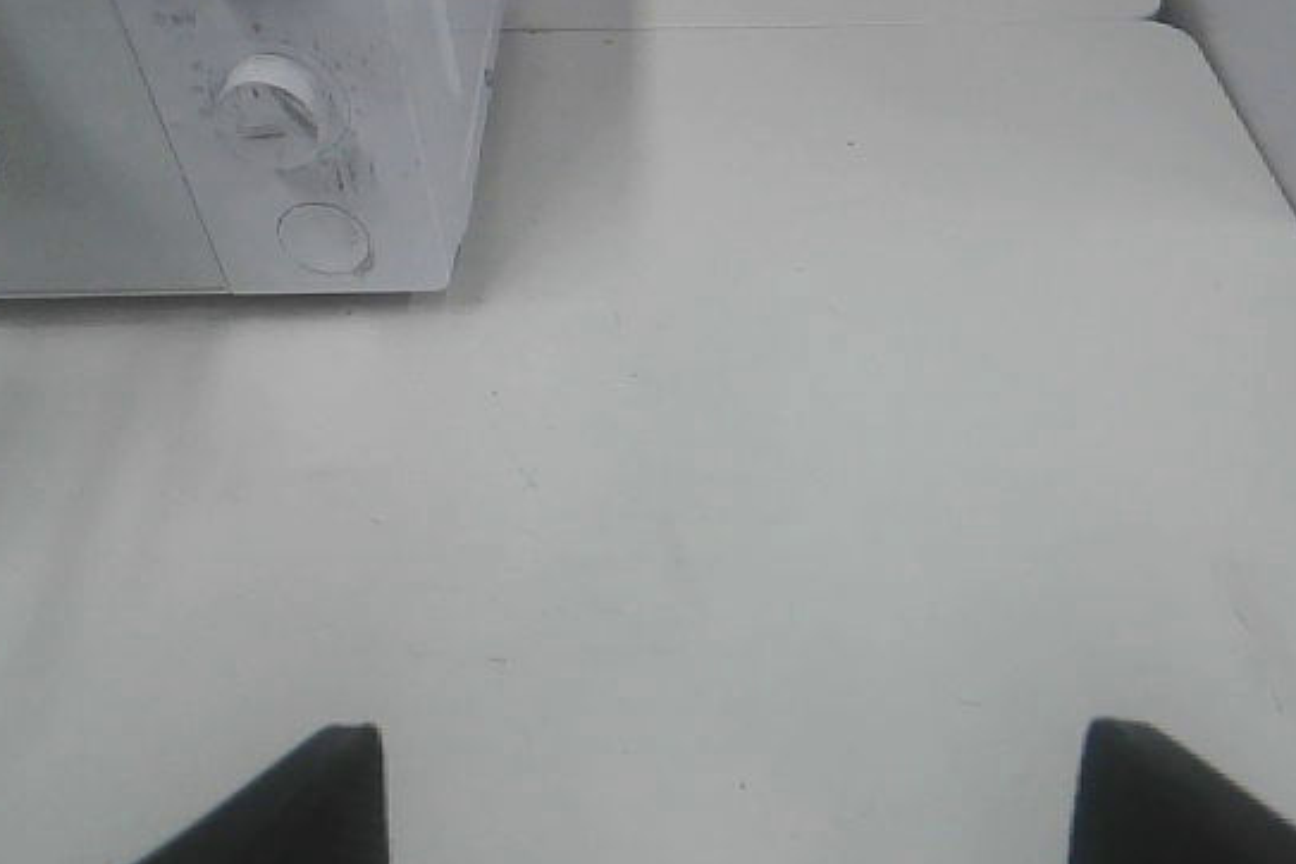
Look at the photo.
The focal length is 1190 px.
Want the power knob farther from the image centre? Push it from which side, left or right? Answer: right
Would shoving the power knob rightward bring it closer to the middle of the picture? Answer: yes
